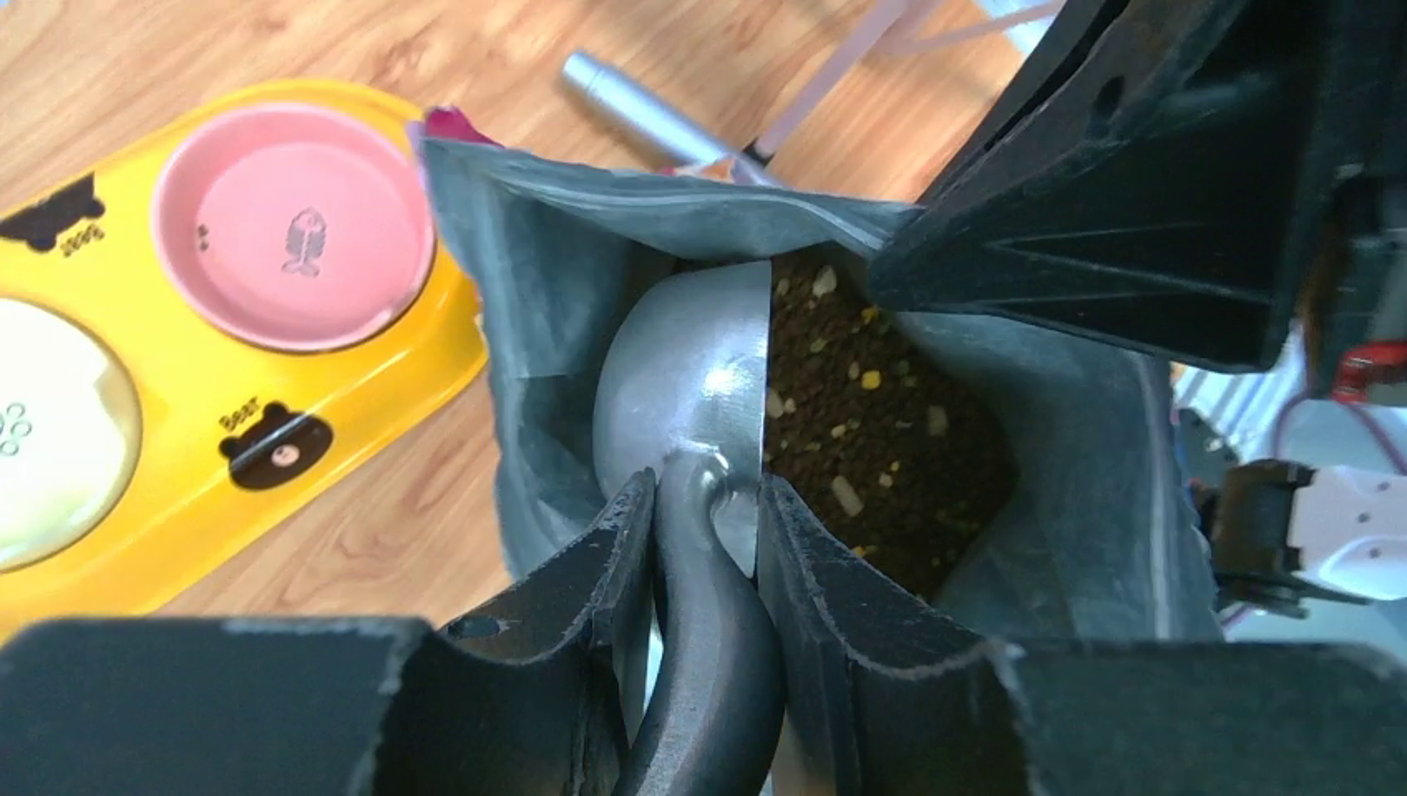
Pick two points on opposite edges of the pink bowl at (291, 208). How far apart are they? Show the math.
Real span ≈ 12.9 cm
Opposite edges: (283, 105), (302, 351)
Span in pixels = √((302 - 283)² + (351 - 105)²) = 247 px
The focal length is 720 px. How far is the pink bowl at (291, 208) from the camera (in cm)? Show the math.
Depth = focal length × real span / span in pixels = 720 × 12.9 / 247 = 37.6 cm
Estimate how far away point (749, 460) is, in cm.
14.7
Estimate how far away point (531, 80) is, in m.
0.457
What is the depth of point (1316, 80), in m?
0.075
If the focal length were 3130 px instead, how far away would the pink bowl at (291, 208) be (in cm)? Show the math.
Depth = focal length × real span / span in pixels = 3130 × 12.9 / 247 = 163.5 cm
